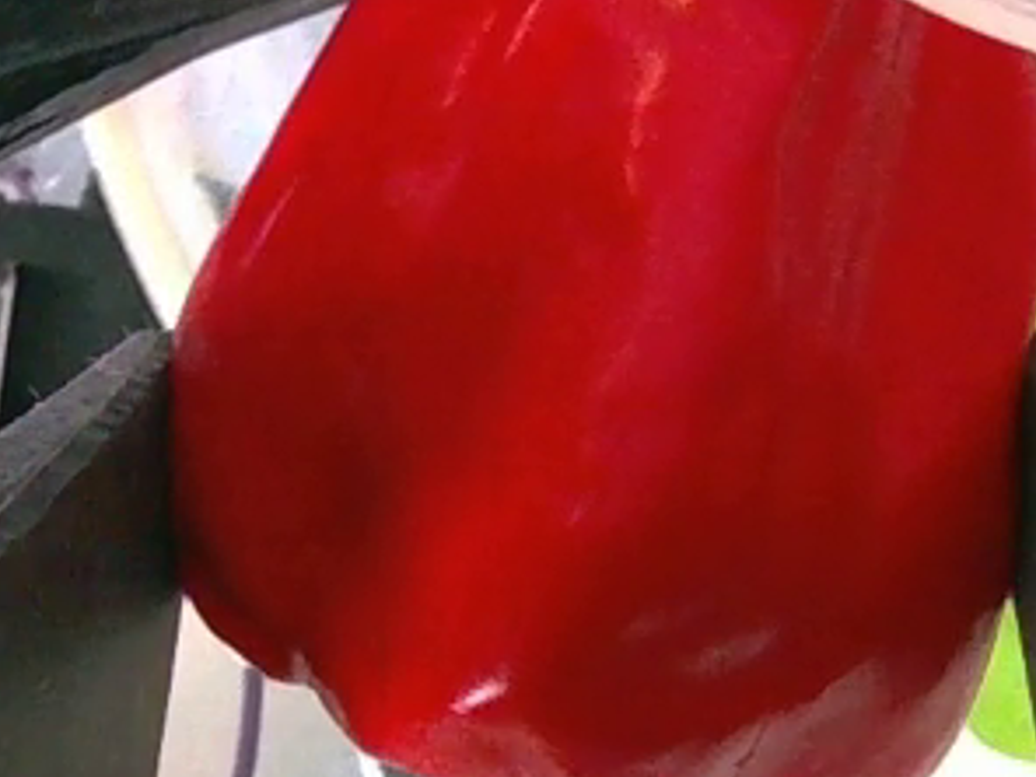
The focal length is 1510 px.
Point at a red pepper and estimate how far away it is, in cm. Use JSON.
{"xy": [607, 323], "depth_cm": 11.1}
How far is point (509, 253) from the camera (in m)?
0.12
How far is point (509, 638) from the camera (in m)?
0.11
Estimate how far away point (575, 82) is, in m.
0.12
